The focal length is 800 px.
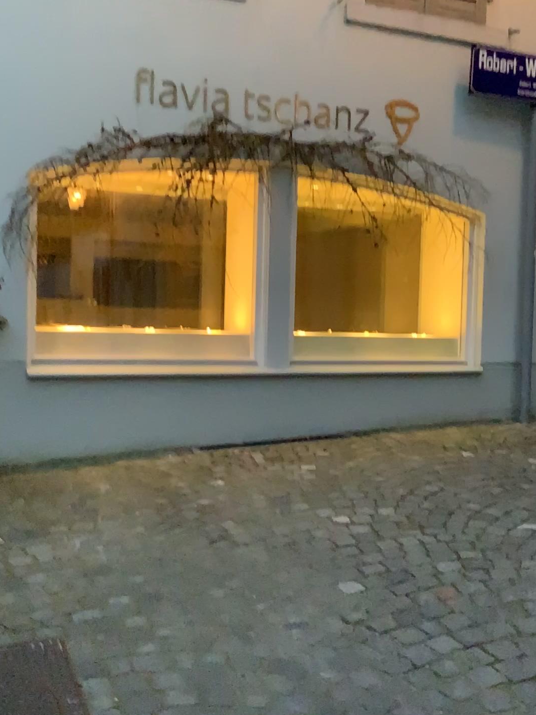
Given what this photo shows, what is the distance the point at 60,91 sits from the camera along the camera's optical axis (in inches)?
182

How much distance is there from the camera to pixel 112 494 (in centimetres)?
400

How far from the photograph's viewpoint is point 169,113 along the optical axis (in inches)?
191

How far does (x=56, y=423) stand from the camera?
15.6 feet

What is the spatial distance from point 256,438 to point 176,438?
19.4 inches

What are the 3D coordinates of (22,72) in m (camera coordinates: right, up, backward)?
(-1.41, 1.64, -4.52)

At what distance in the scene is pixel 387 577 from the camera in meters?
3.06

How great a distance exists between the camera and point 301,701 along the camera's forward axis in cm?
226

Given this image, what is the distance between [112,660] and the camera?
2448mm

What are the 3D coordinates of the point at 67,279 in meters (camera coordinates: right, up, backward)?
(-1.24, 0.48, -4.91)

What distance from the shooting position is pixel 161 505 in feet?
12.6

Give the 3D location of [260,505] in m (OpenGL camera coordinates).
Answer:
(-0.04, -0.71, -3.88)

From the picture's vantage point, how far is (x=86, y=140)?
4691mm

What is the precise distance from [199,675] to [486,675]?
845mm

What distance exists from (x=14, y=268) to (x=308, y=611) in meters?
2.81
